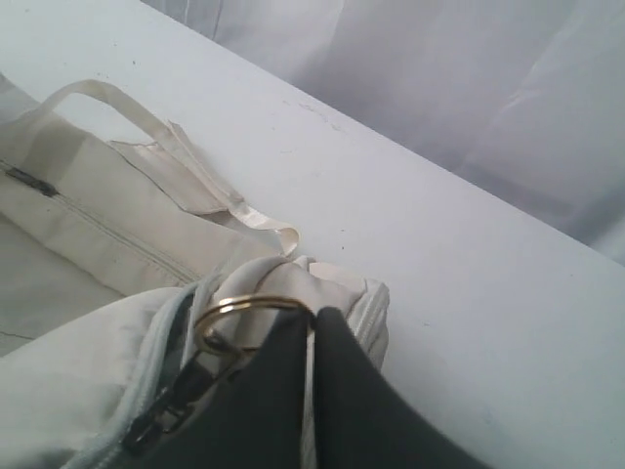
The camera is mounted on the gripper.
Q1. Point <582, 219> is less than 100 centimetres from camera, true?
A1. Yes

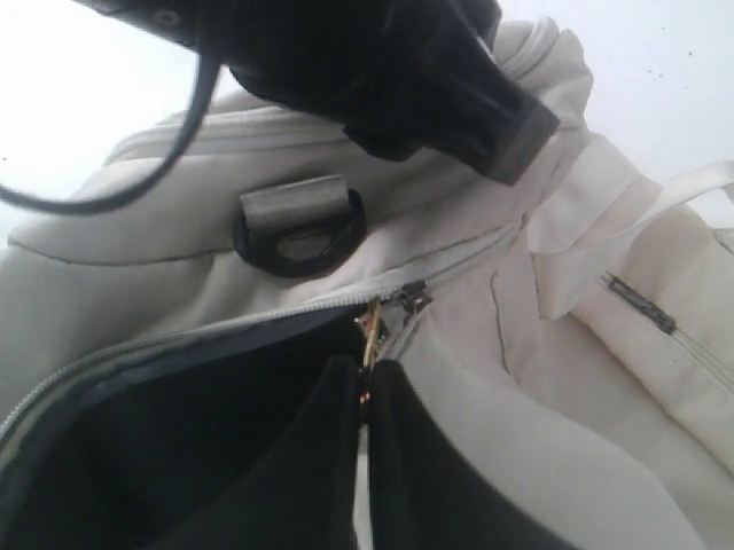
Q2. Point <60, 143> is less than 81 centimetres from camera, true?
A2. Yes

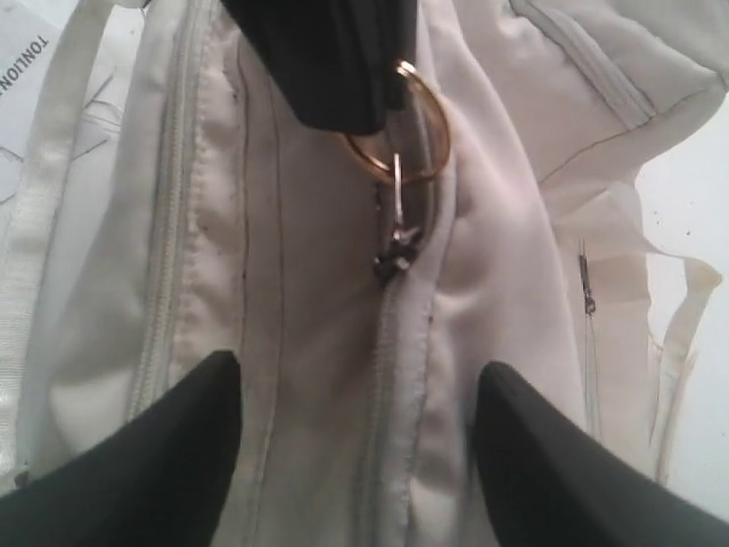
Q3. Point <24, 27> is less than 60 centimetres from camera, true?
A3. Yes

